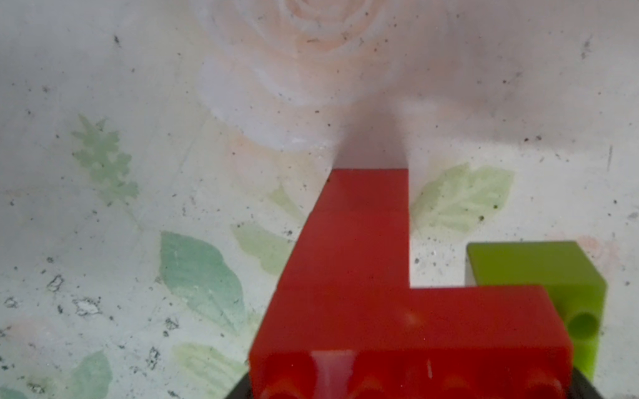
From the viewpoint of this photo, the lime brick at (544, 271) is 104 mm away.
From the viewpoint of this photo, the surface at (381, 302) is 97 mm away.
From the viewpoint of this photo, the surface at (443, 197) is 170 mm away.
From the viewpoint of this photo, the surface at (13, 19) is 177 mm away.
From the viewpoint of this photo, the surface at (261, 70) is 165 mm away.
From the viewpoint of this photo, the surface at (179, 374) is 233 mm away.
